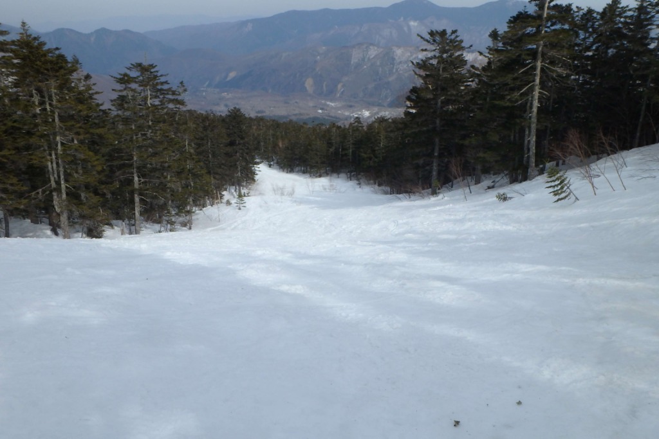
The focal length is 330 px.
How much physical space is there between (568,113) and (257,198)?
30585 mm

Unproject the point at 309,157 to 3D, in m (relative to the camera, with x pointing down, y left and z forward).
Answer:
(-13.89, 4.51, 73.94)

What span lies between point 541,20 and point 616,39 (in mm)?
10868

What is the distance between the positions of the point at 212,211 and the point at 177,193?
844 cm

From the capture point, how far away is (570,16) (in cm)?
1906

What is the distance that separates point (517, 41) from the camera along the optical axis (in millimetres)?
20859

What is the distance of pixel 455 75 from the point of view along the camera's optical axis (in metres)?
26.0

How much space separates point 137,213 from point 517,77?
26.5 metres

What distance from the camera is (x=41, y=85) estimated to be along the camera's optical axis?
17.8 metres

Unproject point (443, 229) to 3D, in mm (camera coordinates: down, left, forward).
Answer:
(396, -4660, 13633)

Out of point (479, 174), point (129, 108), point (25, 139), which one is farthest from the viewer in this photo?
point (479, 174)

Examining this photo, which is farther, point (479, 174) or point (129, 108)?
point (479, 174)

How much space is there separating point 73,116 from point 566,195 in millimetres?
27530

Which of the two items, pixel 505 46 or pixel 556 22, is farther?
pixel 505 46

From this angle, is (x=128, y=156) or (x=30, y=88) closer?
(x=30, y=88)

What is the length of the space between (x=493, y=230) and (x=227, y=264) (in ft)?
29.9

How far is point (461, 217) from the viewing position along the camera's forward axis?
1446 centimetres

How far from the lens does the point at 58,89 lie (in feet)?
61.1

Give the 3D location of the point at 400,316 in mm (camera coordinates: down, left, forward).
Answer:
(1816, -1329, 6211)

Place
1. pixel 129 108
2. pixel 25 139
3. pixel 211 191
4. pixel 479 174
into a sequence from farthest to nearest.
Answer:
pixel 211 191 → pixel 479 174 → pixel 129 108 → pixel 25 139

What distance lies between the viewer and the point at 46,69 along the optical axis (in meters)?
17.5

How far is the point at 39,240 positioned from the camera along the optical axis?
1188 cm

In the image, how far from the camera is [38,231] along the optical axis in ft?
74.3
